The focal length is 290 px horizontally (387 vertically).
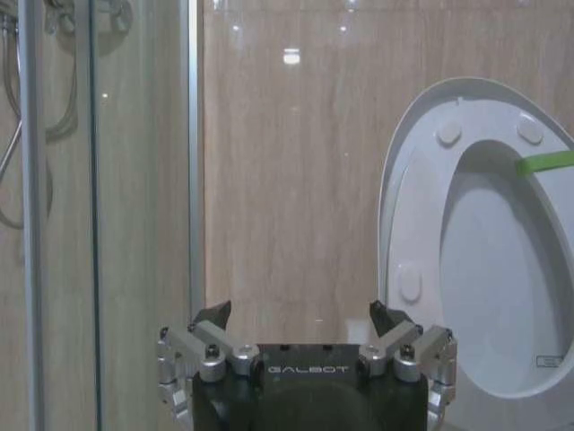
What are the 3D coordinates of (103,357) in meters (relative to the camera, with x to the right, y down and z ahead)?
(-0.262, 0.148, 0.414)

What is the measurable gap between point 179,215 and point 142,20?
0.994ft

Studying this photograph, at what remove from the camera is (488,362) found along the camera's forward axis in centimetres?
47.7

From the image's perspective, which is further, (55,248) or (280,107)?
(280,107)

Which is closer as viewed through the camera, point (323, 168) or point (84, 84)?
point (84, 84)

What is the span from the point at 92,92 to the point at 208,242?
16.07 inches

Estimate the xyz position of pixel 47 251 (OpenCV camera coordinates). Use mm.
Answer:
(-268, 28, 325)

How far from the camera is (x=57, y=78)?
1.164 feet

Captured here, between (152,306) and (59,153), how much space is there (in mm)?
291

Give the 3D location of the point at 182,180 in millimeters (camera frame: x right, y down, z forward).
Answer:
(-249, -66, 689)

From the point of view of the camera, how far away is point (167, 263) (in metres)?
0.63

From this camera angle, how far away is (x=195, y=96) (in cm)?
72.3

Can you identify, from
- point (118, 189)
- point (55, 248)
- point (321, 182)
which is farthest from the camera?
point (321, 182)

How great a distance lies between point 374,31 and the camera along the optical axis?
2.544ft

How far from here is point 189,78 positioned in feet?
2.37

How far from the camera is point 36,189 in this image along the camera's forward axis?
1.055 feet

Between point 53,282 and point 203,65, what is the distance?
21.75 inches

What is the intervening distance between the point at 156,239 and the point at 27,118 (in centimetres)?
28.1

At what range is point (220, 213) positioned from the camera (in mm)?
757

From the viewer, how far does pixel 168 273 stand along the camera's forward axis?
0.63 metres

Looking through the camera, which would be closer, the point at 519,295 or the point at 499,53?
the point at 519,295

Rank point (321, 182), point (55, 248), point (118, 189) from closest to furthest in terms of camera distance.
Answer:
point (55, 248) < point (118, 189) < point (321, 182)

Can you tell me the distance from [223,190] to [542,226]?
2.154 feet
